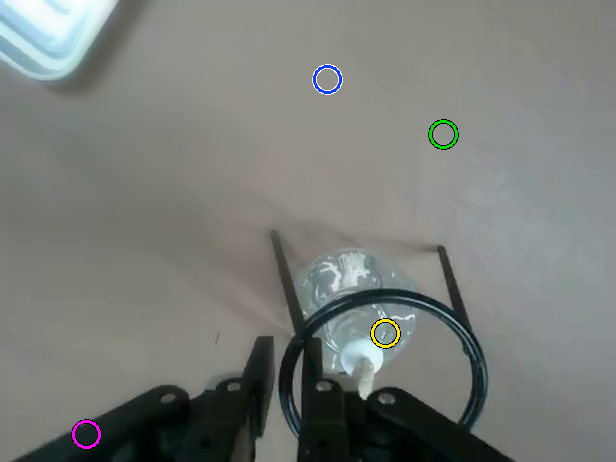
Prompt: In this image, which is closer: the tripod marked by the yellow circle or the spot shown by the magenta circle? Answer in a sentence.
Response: That's the spot shown by the magenta circle.

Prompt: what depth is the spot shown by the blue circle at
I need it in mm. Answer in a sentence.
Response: It's about 238 mm away.

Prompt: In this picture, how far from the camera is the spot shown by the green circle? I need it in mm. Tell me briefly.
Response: Looks like 244 mm.

